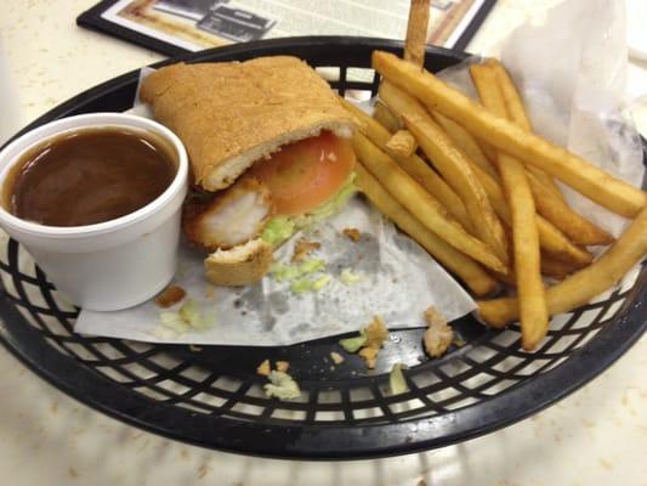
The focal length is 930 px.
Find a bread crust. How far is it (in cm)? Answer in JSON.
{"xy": [242, 112], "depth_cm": 36.1}
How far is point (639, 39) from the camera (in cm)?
49.6
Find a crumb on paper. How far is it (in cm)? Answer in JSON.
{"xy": [437, 333], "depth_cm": 35.3}
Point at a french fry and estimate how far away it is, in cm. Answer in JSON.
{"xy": [518, 220], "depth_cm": 34.4}
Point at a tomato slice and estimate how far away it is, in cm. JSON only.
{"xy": [306, 173], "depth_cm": 39.3}
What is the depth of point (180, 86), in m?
0.38
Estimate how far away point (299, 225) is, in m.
0.40
